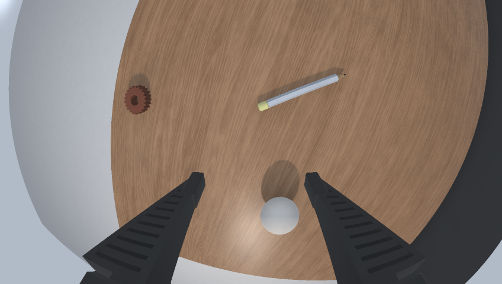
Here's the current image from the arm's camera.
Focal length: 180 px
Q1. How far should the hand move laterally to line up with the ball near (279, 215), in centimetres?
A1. For the ball near (279, 215): 3.4 centimetres right.

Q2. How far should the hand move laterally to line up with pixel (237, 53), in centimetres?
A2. For pixel (237, 53): 2.1 centimetres left.

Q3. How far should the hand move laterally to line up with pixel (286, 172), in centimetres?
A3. For pixel (286, 172): 4.7 centimetres right.

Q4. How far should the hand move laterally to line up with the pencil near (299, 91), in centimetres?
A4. For the pencil near (299, 91): 5.3 centimetres right.

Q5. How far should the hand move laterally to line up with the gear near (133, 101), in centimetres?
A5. For the gear near (133, 101): 17.1 centimetres left.

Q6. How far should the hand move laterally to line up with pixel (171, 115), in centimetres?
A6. For pixel (171, 115): 11.3 centimetres left.

